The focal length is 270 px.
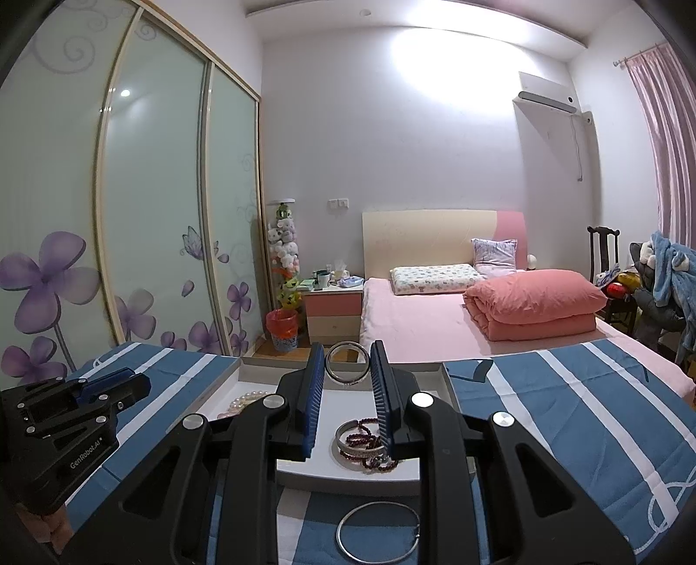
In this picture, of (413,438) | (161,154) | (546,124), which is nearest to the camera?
(413,438)

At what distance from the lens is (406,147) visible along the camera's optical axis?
2053 millimetres

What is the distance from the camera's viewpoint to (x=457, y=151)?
2006 mm

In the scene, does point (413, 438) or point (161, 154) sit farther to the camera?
point (161, 154)

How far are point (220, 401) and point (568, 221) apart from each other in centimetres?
302.7

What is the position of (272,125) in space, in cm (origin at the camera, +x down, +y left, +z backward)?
(-144.4, 69.1, -211.4)

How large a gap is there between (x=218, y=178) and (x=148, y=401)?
1.635 metres

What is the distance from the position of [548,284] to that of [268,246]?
2112 mm

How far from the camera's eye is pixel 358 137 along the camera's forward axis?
207.6 cm

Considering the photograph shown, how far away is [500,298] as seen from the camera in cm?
104.2

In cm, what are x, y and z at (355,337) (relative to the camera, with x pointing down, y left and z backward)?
(43.2, -5.8, -206.2)

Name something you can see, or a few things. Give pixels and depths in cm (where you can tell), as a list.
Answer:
- tray [449, 393]: 30.7 cm
- silver ring [348, 379]
- bead bracelets [366, 443]
- thin silver hoop [377, 531]

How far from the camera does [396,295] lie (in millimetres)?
1808

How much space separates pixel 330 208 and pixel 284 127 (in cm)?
89.8

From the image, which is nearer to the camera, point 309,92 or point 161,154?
point 161,154

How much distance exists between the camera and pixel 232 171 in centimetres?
174.2

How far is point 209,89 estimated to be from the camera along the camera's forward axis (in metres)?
1.249

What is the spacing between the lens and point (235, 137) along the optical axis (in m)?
1.728
